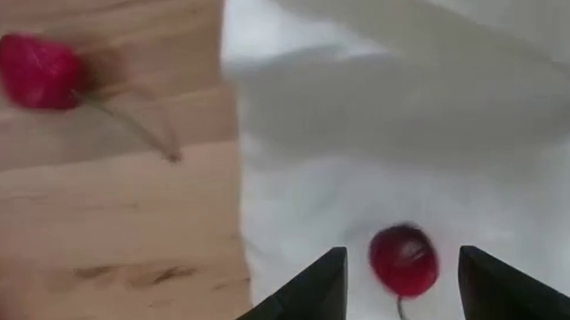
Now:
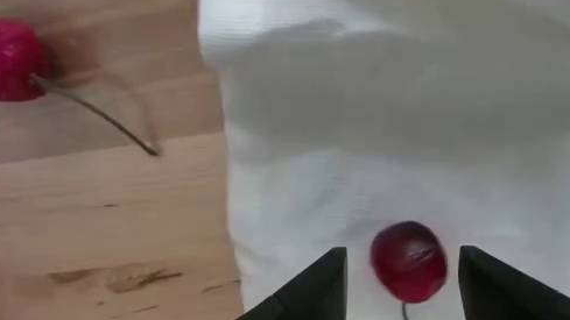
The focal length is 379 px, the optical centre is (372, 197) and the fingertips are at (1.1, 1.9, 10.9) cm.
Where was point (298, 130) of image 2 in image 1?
[305, 140]
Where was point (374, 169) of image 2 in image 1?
[373, 175]
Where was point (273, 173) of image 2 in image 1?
[282, 178]
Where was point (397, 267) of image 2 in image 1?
[393, 264]
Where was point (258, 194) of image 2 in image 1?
[268, 197]
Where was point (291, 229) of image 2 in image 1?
[297, 230]
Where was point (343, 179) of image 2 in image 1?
[345, 184]
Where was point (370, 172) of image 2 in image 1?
[369, 178]
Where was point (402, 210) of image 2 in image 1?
[398, 212]
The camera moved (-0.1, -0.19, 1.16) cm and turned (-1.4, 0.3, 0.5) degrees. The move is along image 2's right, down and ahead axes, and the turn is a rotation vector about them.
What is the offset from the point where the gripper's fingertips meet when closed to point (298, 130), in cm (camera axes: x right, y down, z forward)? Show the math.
In image 1: (305, 140)
Lens distortion: small
Corrected for the turn = (305, 140) rotated by (1.4, -0.3, -0.5) degrees = (302, 131)
Parallax in x = 302 - 298 = 4 px, too small to triangulate
Estimated depth ~ 10.5 cm
Right of the camera = (x - centre x) * depth / focal length = (298 - 372) * 10.5 / 379 = -2.1 cm
Down from the camera = (y - centre y) * depth / focal length = (130 - 197) * 10.5 / 379 = -1.9 cm
Offset = (right, down, depth) - fingertips = (-2.1, -1.9, 10.5) - (1.1, 1.9, 10.9) = (-3.2, -3.8, -0.4) cm
Between the fingers? no
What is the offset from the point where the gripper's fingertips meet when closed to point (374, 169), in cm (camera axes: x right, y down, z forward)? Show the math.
In image 1: (373, 175)
Lens distortion: small
Corrected for the turn = (373, 175) rotated by (1.4, -0.3, -0.5) degrees = (371, 166)
Parallax in x = 371 - 374 = -3 px, too small to triangulate
Estimated depth ~ 10.9 cm
Right of the camera = (x - centre x) * depth / focal length = (374 - 372) * 10.9 / 379 = 0.1 cm
Down from the camera = (y - centre y) * depth / focal length = (169 - 197) * 10.9 / 379 = -0.8 cm
Offset = (right, down, depth) - fingertips = (0.1, -0.8, 10.9) - (1.1, 1.9, 10.9) = (-1.0, -2.7, 0.0) cm
Between the fingers? no
